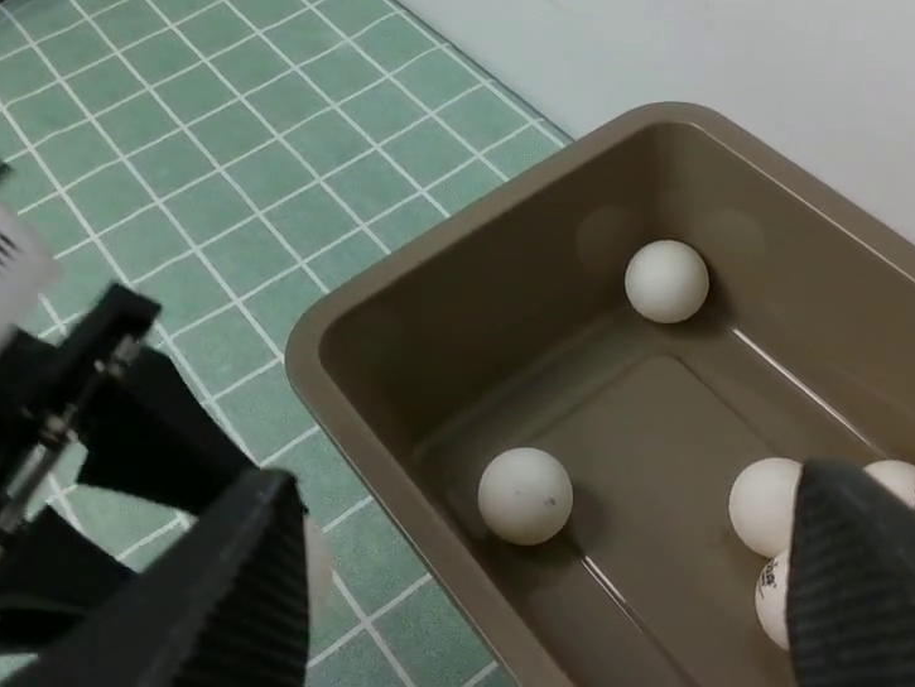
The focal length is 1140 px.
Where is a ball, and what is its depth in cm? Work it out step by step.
Pixel: (524, 489)
Edge pixels: (525, 447), (525, 544)
Size in pixels = 544 - 447 = 97 px
Actual size: about 4.0 cm
Distance from the camera = focal length * actual size / size in pixels = 1140 * 4.0 / 97 = 47.0 cm
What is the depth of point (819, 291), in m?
0.501
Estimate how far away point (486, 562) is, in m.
0.488
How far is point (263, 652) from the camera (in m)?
0.103
